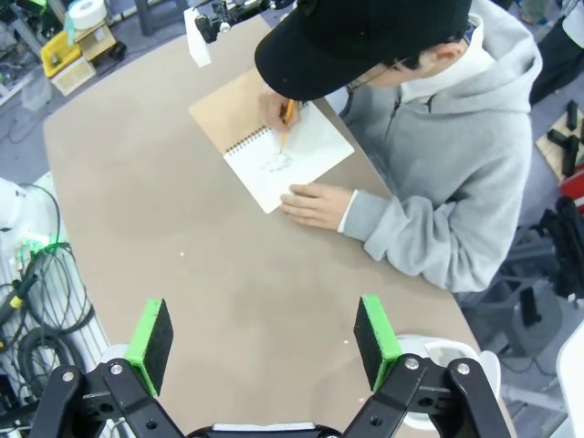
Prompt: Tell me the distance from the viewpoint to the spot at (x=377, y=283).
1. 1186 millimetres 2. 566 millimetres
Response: 2

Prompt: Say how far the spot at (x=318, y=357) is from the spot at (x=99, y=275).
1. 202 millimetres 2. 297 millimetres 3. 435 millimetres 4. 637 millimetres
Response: 3

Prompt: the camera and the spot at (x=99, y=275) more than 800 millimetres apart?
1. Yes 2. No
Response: 2

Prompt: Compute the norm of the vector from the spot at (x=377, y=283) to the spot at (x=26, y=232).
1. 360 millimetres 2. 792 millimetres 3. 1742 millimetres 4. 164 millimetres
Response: 2

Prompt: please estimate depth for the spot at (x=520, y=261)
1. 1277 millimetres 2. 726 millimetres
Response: 1

